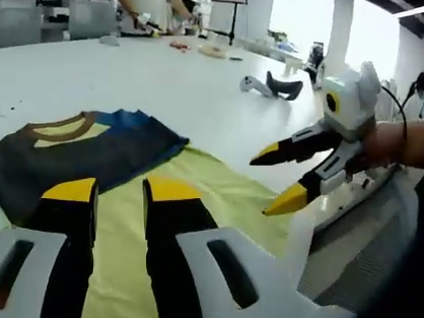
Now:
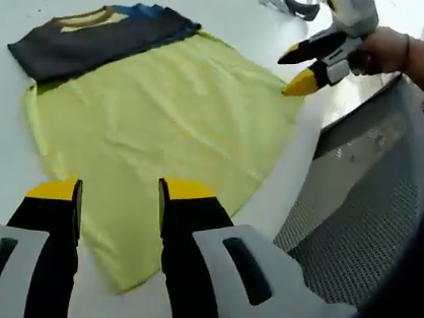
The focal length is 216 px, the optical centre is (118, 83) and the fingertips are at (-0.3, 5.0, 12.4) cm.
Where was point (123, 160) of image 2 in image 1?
[113, 312]
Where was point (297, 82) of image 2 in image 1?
[287, 201]
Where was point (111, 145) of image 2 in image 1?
[99, 298]
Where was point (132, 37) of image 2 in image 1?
[114, 160]
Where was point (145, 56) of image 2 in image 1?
[129, 187]
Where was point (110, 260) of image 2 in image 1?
out of view
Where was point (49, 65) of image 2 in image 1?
[22, 196]
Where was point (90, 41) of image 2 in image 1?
[69, 165]
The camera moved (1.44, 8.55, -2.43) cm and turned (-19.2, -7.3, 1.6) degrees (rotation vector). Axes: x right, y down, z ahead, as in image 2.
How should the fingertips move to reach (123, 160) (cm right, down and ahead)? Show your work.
In image 1: (113, 312)
Lens distortion: too large to triangulate
Depth by eye: about 19.6 cm
Right of the camera: about 0.4 cm
Down from the camera: about 7.2 cm
From the fingertips = (right, down, depth) - fingertips = (0.4, 7.2, 19.6) - (-0.3, 5.0, 12.4) = (0.7, 2.2, 7.2) cm
Is that point where the fingertips would close? no
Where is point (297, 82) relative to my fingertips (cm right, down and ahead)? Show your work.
In image 1: (287, 201)
Lens distortion: too large to triangulate
Depth by eye: about 18.5 cm
Right of the camera: about 20.6 cm
Down from the camera: about -0.1 cm
From the fingertips = (right, down, depth) - fingertips = (20.6, -0.1, 18.5) - (-0.3, 5.0, 12.4) = (20.9, -5.1, 6.1) cm
Is that point where the fingertips would close? no
